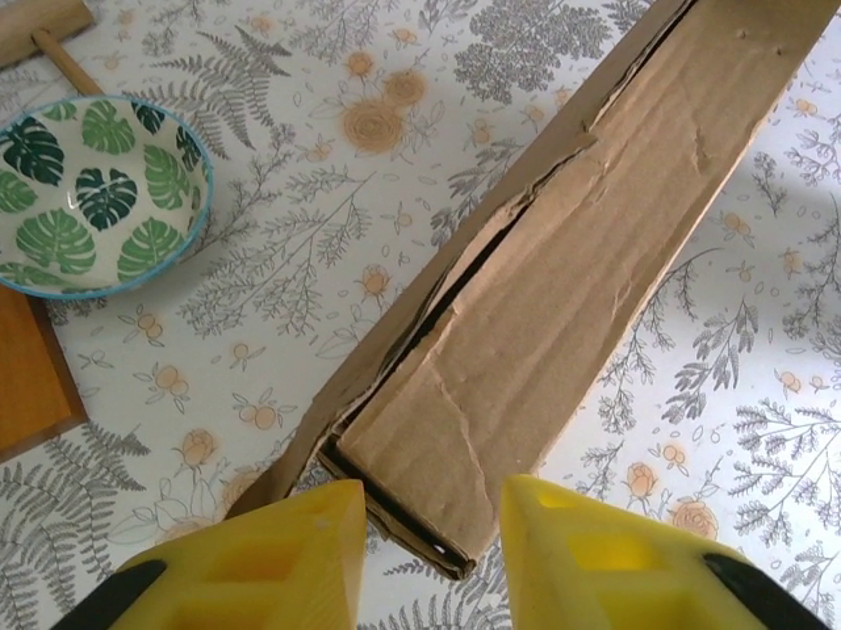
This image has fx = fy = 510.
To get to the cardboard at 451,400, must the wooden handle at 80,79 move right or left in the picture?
Right
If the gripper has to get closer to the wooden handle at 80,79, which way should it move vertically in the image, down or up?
Up
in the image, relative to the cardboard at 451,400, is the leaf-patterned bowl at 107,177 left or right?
Left
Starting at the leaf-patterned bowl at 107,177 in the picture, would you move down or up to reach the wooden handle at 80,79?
Up
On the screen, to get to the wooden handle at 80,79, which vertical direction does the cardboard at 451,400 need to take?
Up
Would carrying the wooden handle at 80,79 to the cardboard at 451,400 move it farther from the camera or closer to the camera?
Closer
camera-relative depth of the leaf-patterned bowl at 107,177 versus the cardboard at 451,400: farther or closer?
Farther
